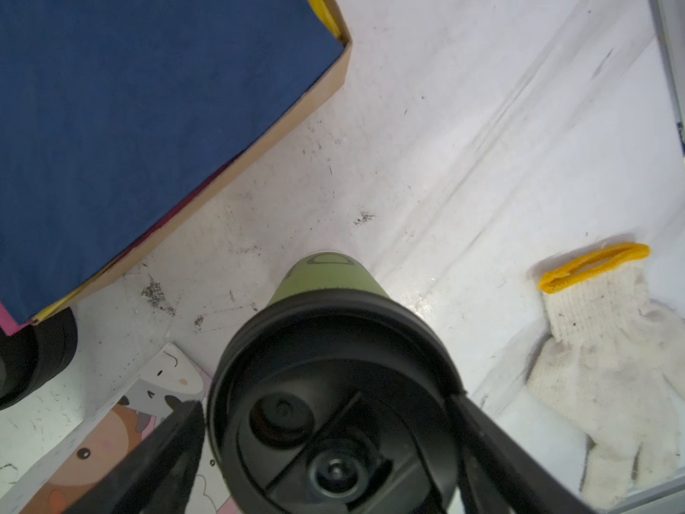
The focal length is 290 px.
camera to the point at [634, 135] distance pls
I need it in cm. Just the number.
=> 19.2
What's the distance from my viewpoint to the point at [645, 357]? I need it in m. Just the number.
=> 0.223
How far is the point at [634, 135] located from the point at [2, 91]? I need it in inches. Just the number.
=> 13.4
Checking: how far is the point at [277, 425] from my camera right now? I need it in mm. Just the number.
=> 85
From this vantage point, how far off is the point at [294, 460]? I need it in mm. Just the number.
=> 83
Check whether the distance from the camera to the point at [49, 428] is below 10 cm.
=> no
